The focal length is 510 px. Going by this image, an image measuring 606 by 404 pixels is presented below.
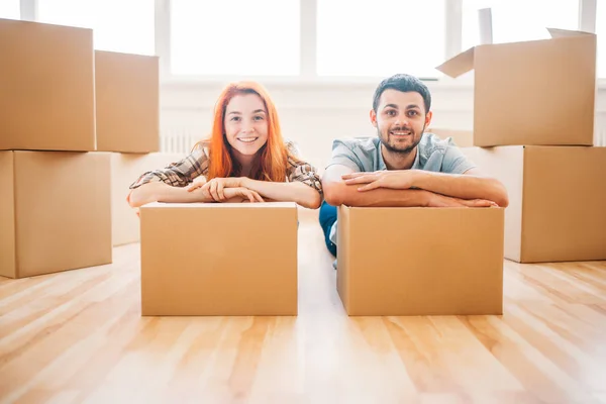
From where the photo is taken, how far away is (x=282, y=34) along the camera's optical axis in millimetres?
3242

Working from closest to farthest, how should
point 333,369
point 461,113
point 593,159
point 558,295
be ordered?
point 333,369
point 558,295
point 593,159
point 461,113

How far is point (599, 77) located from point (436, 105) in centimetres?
116

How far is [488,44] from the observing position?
1.95 meters

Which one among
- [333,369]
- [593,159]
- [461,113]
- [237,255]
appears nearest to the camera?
[333,369]

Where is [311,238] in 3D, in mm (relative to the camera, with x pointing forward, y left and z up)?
(2500, -42, -179)

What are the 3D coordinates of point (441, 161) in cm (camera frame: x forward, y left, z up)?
(151, -41, 12)

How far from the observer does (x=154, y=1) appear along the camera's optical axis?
3.18m

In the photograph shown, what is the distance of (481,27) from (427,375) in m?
1.63

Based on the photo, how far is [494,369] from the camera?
0.91m

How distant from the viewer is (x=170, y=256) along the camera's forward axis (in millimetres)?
1204

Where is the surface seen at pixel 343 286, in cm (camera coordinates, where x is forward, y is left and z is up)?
(131, -10, -22)

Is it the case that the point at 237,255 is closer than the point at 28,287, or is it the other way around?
the point at 237,255

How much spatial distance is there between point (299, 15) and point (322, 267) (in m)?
1.92

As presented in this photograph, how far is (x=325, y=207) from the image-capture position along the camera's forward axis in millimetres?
2182

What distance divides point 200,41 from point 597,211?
95.7 inches

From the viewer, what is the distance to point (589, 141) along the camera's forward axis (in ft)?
6.47

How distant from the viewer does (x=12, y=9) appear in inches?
130

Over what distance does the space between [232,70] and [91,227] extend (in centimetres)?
174

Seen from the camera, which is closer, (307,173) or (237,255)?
(237,255)

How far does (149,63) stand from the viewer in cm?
229

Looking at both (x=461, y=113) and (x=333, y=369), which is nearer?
(x=333, y=369)

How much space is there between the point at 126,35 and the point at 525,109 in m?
2.49
